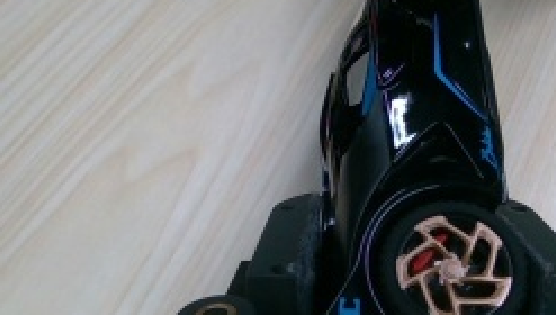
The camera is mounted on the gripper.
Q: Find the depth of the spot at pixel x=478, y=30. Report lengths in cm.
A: 8.5 centimeters
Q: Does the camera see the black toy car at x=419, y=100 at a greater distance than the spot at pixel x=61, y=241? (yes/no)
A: no
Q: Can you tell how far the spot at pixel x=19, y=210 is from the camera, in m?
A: 0.165 meters
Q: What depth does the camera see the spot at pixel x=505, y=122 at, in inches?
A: 6.1 inches
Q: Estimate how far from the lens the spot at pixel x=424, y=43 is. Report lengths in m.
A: 0.085 meters
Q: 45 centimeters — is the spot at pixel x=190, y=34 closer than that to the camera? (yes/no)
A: yes
